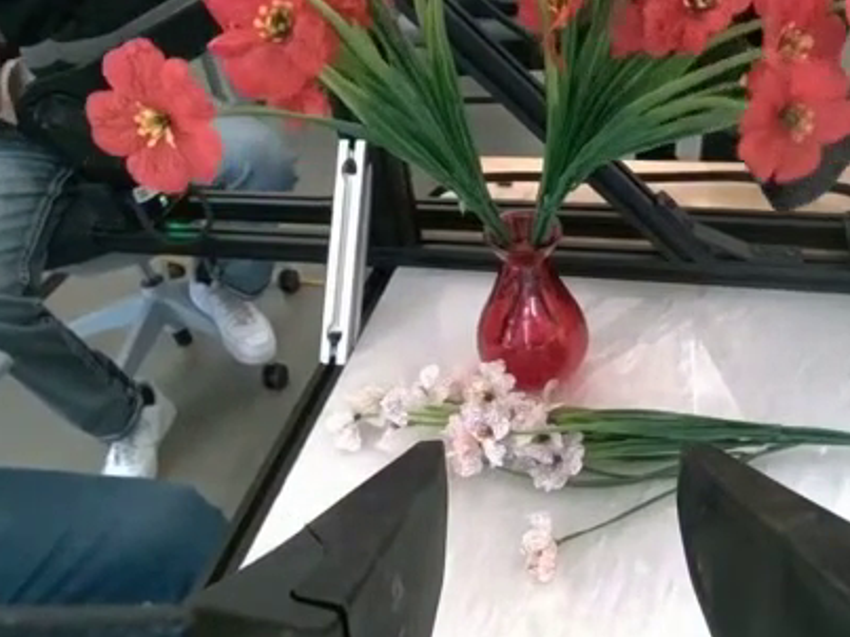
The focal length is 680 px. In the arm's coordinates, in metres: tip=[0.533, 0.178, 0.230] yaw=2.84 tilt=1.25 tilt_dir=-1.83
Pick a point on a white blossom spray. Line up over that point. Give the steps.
White blossom spray: at (492, 422)
Going straight down, the gripper lands: below the picture
Offset right in the picture ≈ -0.035 m
Offset up in the picture ≈ 0.173 m
Picture right, in the arm's axes = (cos(yaw), sin(yaw)) = (cos(2.84), sin(2.84)) = (-0.955, 0.297)
Picture up, in the arm's axes = (-sin(yaw), cos(yaw)) = (-0.297, -0.955)
Move = offset right * picture right + offset up * picture up = -0.035 * (-0.955, 0.297) + 0.173 * (-0.297, -0.955) = (-0.018, -0.176) m
New position = tip + move = (0.533, 0.178) + (-0.018, -0.176) = (0.515, 0.002) m
Length of the move = sqrt((-0.018)^2 + (-0.176)^2) = 0.177 m
Lined up to begin with (within 0.02 m)? 0.177 >= 0.02, so no
